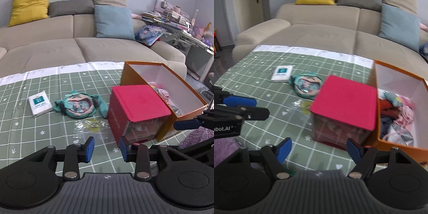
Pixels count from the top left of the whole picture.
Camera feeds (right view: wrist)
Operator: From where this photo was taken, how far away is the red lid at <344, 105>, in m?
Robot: Approx. 0.221m
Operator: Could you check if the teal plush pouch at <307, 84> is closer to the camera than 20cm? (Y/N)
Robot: N
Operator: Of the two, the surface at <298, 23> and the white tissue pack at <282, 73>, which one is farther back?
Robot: The surface at <298, 23>
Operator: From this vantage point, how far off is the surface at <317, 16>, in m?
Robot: Approx. 1.039m
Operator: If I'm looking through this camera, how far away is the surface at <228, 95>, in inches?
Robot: Approx. 5.5in
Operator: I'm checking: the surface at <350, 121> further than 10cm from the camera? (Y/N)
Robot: Y
